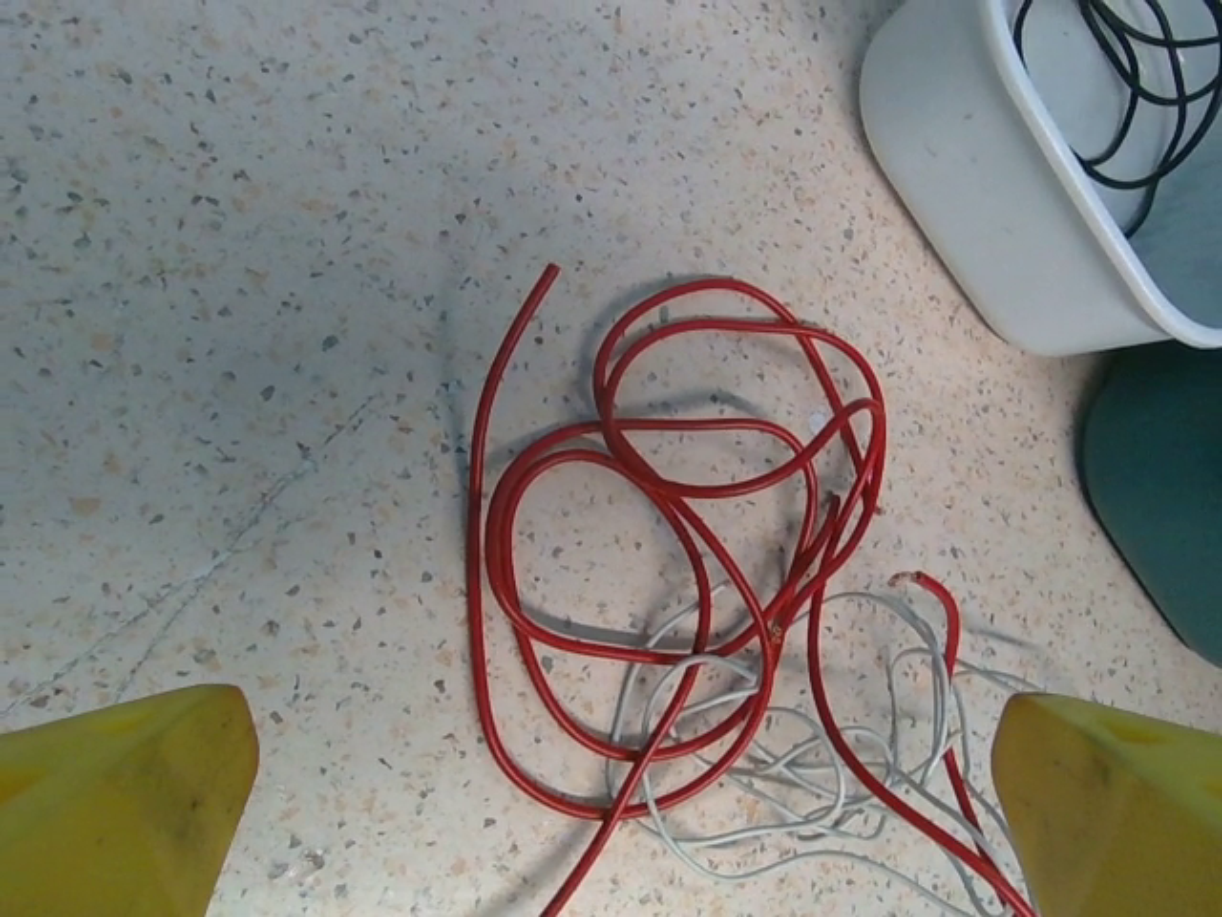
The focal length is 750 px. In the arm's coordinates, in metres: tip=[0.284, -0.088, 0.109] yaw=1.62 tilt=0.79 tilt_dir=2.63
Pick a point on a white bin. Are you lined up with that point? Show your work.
White bin: at (969, 144)
Where the gripper would land if lowered vertically: (433, 660)
Error right in the image ≈ 0.148 m
Error up in the image ≈ 0.154 m
Image right, in the arm's axes = (cos(yaw), sin(yaw)) = (cos(1.62), sin(1.62)) = (-0.049, 0.999)
Image up, in the arm's axes = (-sin(yaw), cos(yaw)) = (-0.999, -0.049)
Move = error right * image right + error up * image up = 0.148 * (-0.049, 0.999) + 0.154 * (-0.999, -0.049) = (-0.161, 0.140) m
Target = tip + move = (0.284, -0.088) + (-0.161, 0.140) = (0.123, 0.052) m
Distance to move = sqrt((-0.161)^2 + 0.140^2) = 0.213 m
Lined up (within 0.02 m)? 0.213 >= 0.02, so no
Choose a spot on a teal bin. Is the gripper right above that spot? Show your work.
Teal bin: at (1152, 428)
Where the gripper would land if lowered vertically: (433, 660)
Error right in the image ≈ 0.246 m
Error up in the image ≈ 0.075 m
Image right, in the arm's axes = (cos(yaw), sin(yaw)) = (cos(1.62), sin(1.62)) = (-0.049, 0.999)
Image up, in the arm's axes = (-sin(yaw), cos(yaw)) = (-0.999, -0.049)
Move = error right * image right + error up * image up = 0.246 * (-0.049, 0.999) + 0.075 * (-0.999, -0.049) = (-0.087, 0.242) m
Target = tip + move = (0.284, -0.088) + (-0.087, 0.242) = (0.197, 0.154) m
Distance to move = sqrt((-0.087)^2 + 0.242^2) = 0.257 m
Lined up (within 0.02 m)? 0.257 >= 0.02, so no
